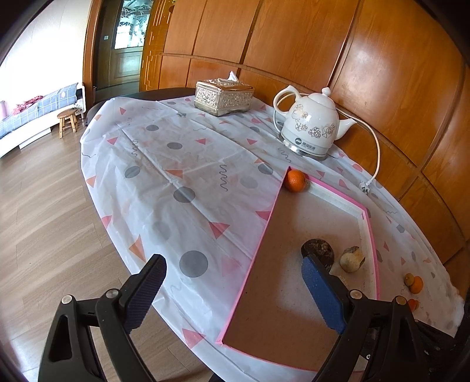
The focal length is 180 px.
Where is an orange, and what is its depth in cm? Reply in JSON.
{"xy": [296, 183], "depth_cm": 28.1}
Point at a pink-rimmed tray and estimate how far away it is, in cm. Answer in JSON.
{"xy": [276, 324], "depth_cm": 14.7}
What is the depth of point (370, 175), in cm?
43.1
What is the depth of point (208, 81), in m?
0.447
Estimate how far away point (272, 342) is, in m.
0.133
